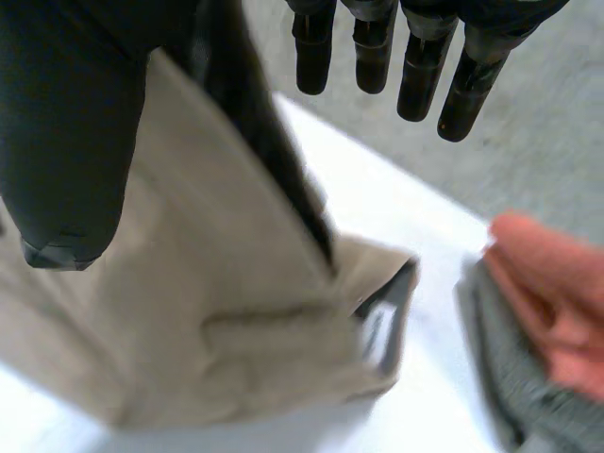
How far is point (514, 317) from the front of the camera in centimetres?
26.3

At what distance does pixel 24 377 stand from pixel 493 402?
266mm

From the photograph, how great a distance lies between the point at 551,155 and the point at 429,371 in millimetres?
468

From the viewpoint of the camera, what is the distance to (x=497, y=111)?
1.849 feet

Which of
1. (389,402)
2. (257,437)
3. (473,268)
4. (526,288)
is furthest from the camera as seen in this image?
(473,268)

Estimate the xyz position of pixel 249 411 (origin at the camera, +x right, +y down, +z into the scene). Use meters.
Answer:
(-0.023, 0.088, 0.172)

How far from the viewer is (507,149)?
575mm

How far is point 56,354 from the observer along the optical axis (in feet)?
0.511

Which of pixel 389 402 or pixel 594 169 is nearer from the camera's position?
pixel 389 402

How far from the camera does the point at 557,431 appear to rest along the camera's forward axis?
0.706ft

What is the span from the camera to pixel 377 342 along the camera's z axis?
0.246m

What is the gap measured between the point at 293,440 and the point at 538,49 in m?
0.597

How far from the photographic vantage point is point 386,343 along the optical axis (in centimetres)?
24.8

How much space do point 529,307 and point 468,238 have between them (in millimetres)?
265

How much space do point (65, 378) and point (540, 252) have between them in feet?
0.962

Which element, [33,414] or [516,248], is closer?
[33,414]

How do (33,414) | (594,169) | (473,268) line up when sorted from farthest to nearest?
(594,169) → (473,268) → (33,414)

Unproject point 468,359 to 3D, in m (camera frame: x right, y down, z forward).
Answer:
(0.128, 0.103, 0.279)

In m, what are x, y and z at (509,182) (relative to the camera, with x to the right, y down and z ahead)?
(0.336, -0.065, 0.590)

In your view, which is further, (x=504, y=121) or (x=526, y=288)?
(x=504, y=121)

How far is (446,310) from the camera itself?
32.2 cm

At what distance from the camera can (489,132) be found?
1.895 ft

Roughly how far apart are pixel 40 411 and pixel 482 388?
0.853 feet
